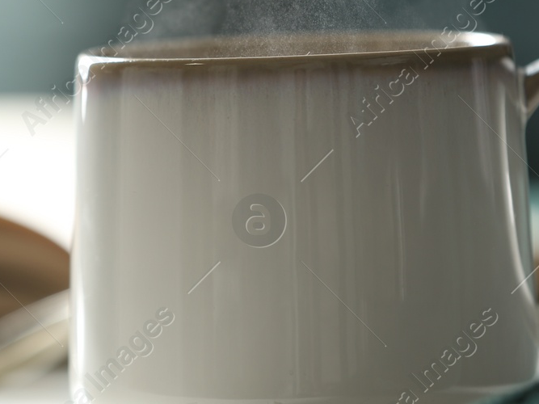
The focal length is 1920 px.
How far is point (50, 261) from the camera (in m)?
0.493
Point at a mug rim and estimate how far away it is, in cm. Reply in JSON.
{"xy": [300, 39], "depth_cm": 40.7}
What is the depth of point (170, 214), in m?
0.357
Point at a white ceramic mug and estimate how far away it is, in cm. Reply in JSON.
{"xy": [324, 232], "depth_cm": 34.9}
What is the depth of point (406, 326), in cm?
34.8
